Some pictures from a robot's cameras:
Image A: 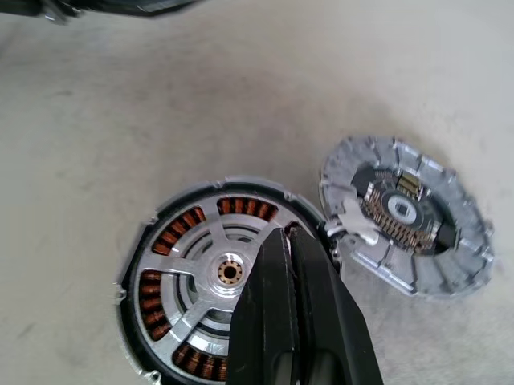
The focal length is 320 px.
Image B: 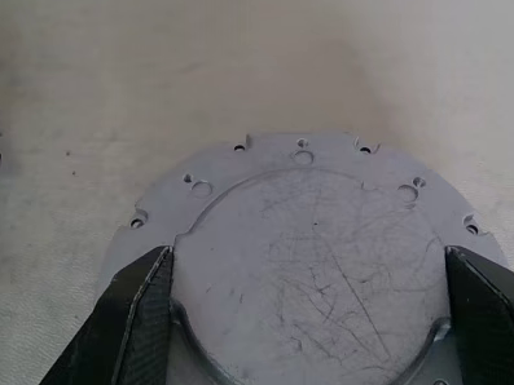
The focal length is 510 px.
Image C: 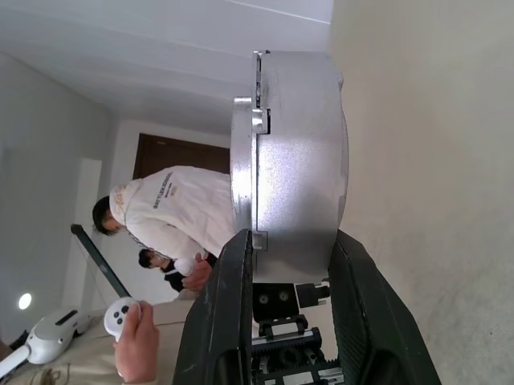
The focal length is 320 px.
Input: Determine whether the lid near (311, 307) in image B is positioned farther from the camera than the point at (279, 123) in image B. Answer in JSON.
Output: {"value": false}
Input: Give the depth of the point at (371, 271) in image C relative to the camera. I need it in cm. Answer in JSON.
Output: {"value_cm": 7.6}
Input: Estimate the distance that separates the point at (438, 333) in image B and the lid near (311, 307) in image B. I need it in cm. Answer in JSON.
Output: {"value_cm": 2.4}
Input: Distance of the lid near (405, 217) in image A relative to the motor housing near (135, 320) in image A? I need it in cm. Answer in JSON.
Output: {"value_cm": 13.0}
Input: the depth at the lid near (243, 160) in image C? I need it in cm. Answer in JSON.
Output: {"value_cm": 9.7}
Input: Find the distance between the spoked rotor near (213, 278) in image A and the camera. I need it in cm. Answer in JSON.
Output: {"value_cm": 12.2}
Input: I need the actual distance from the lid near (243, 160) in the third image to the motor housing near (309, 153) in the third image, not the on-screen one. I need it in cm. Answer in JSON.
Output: {"value_cm": 2.1}
